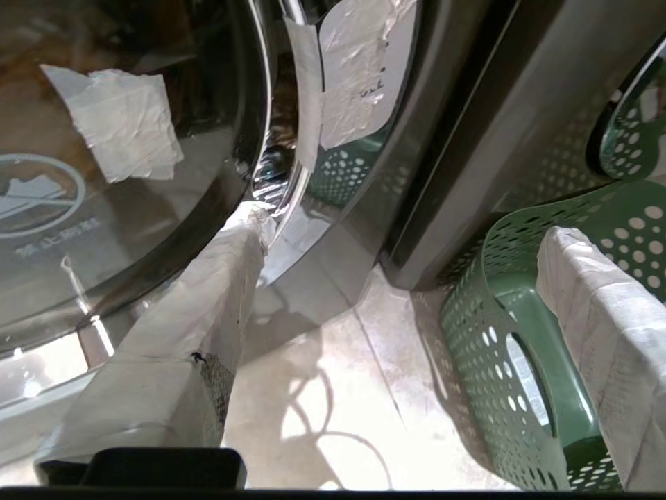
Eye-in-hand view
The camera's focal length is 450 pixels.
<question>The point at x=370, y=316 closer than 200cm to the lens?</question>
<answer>Yep.</answer>
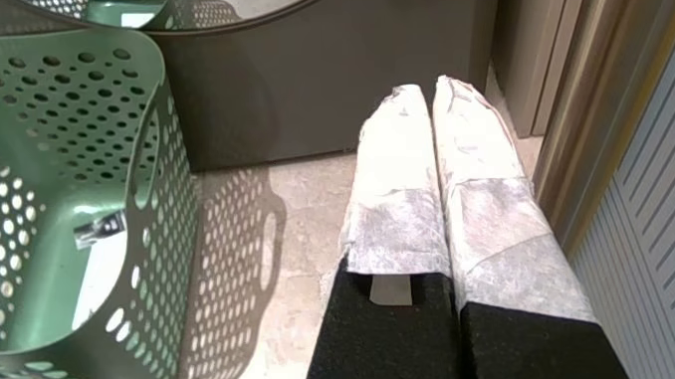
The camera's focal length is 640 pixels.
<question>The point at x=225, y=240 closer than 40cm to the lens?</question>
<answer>Nope.</answer>
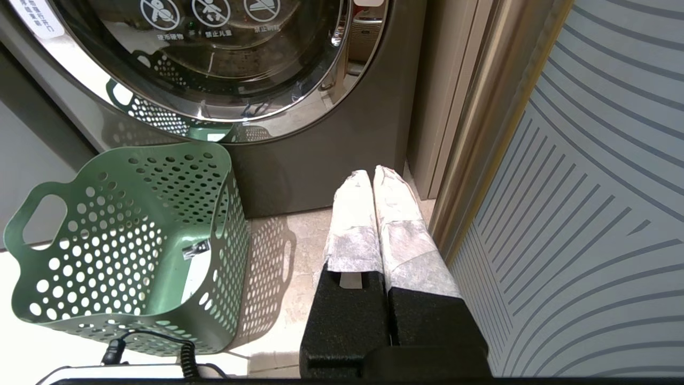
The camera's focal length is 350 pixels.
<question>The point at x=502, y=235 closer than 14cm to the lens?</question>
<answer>Nope.</answer>
